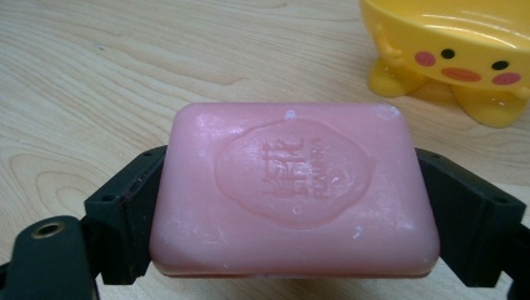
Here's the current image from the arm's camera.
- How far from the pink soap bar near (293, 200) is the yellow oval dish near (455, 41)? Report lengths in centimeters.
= 11.2
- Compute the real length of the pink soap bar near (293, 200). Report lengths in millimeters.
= 71
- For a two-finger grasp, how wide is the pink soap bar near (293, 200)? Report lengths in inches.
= 1.9
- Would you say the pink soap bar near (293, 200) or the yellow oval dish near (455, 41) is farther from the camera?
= yellow oval dish
